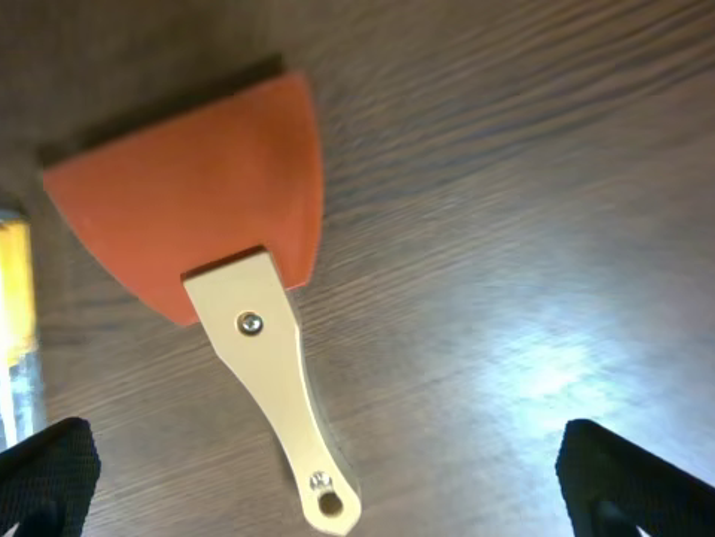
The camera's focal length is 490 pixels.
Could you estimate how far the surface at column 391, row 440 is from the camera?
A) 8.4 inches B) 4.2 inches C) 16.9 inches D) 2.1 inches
A) 8.4 inches

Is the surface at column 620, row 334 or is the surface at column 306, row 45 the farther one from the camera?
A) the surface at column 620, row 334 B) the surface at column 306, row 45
A) the surface at column 620, row 334

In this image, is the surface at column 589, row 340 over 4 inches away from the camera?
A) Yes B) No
A) Yes

